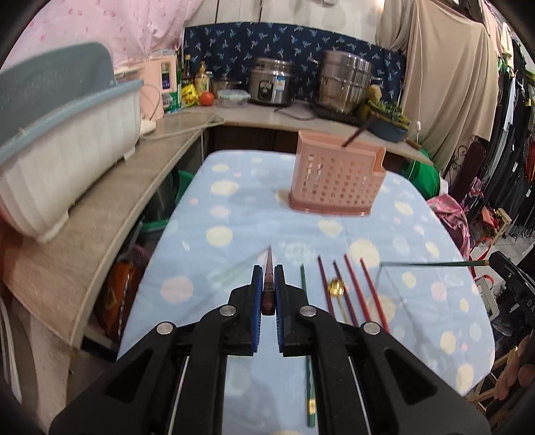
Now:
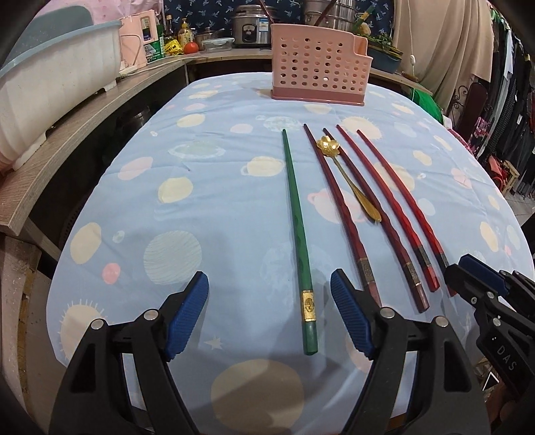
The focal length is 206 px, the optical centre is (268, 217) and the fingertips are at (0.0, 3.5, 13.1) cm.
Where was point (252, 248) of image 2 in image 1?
[281, 375]
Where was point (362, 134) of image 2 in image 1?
[363, 263]
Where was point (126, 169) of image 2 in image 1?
[167, 287]
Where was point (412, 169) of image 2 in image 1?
[397, 296]
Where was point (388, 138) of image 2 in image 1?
[385, 261]
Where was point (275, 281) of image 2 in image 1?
[294, 392]
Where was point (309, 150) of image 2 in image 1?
[320, 289]
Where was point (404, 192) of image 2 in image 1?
[384, 324]
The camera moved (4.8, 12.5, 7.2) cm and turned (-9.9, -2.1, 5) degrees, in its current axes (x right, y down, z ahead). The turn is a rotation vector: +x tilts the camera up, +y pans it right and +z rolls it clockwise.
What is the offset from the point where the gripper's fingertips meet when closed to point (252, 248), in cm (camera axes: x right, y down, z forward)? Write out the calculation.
Match in image 1: (281, 375)
Lens distortion: too large to triangulate
Depth by eye ≈ 14.3 cm
Right of the camera = (x - centre x) * depth / focal length = (252 - 268) * 14.3 / 206 = -1.1 cm
Down from the camera = (y - centre y) * depth / focal length = (248 - 217) * 14.3 / 206 = 2.2 cm
From the fingertips = (right, down, depth) - fingertips = (-1.1, 2.2, 14.3) - (0.0, 3.5, 13.1) = (-1.1, -1.3, 1.2) cm
Between the fingers? no
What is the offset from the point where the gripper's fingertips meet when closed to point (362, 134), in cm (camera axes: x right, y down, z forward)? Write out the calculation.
Match in image 1: (363, 263)
Lens distortion: too large to triangulate
Depth by eye ≈ 25.0 cm
Right of the camera ≈ 13.2 cm
Down from the camera ≈ -11.6 cm
From the fingertips = (right, down, depth) - fingertips = (13.2, -11.6, 25.0) - (0.0, 3.5, 13.1) = (13.2, -15.1, 11.9) cm
Between the fingers? no
